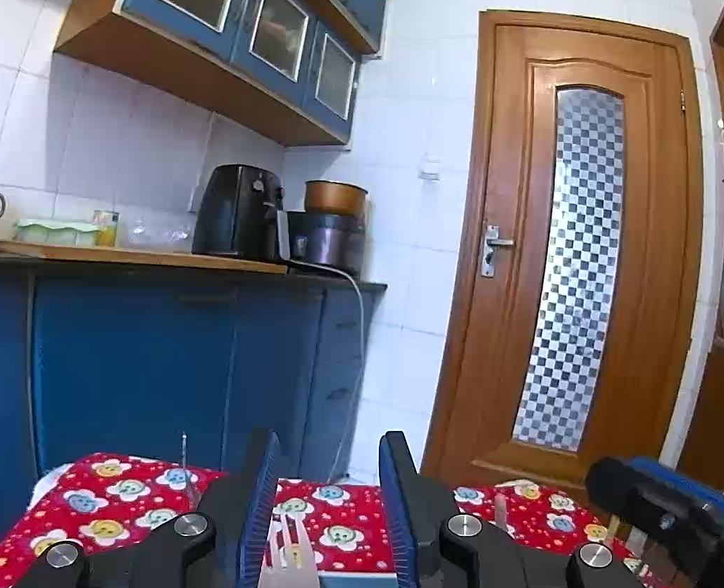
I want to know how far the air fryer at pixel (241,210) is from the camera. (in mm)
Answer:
Depth: 1157 mm.
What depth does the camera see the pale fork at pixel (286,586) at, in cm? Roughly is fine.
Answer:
Roughly 14 cm.
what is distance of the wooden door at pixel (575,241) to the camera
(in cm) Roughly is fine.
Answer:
I'd say 135 cm.
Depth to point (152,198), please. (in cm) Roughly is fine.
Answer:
Depth: 120 cm.
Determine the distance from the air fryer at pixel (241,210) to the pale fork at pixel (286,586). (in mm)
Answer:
I get 1115 mm.
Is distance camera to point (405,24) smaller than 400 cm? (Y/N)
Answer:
Y
